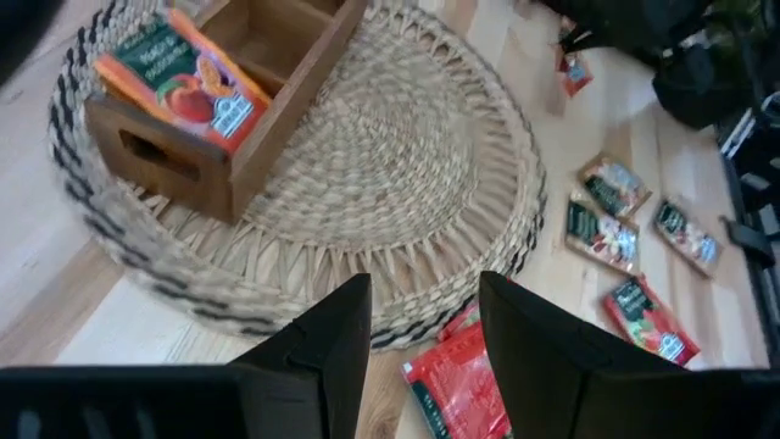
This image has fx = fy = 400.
What is the two-direction offset between the gripper axis and the red tea sachet at pixel [646, 321]? Answer in a sentence.
The lateral and vertical move bringing the gripper in line with the red tea sachet at pixel [646, 321] is 197 mm right and 129 mm down.

Approach-axis distance from fingertips to the red tea sachet at pixel [646, 321], please. Answer in a sentence.
The approach depth from the fingertips to the red tea sachet at pixel [646, 321] is about 177 mm.

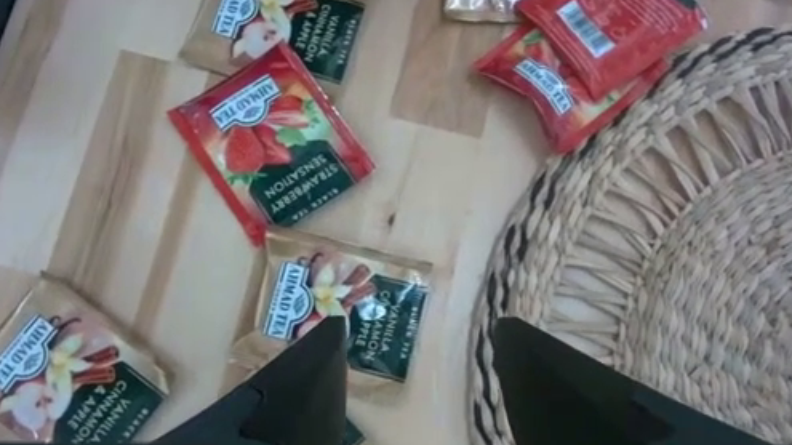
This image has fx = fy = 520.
What is the two-direction offset between the gripper axis and the red tea sachet at pixel [277, 148]? Answer in a sentence.
The lateral and vertical move bringing the gripper in line with the red tea sachet at pixel [277, 148] is 54 mm left and 15 mm up.

Approach-axis distance from fingertips to the red tea sachet at pixel [277, 148], please. Answer in a sentence.
The approach depth from the fingertips to the red tea sachet at pixel [277, 148] is about 138 mm.

